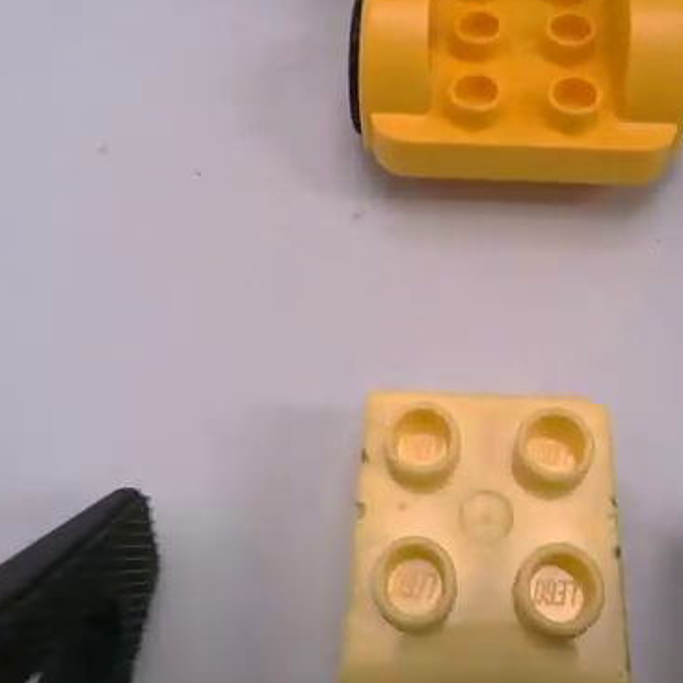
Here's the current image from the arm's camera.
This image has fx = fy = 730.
TCP move to the four-stud block located at (484, 516) (L/R, U/D, F/B) ... right 0.6 cm, up 0.9 cm, back 0.7 cm
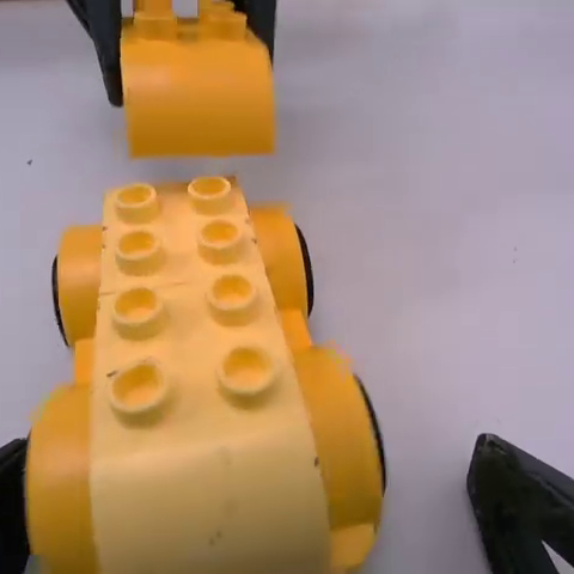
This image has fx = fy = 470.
TCP move to the yellow-orange block (L/R, U/D, F/B) ... left 1.2 cm, up 6.6 cm, forward 3.6 cm
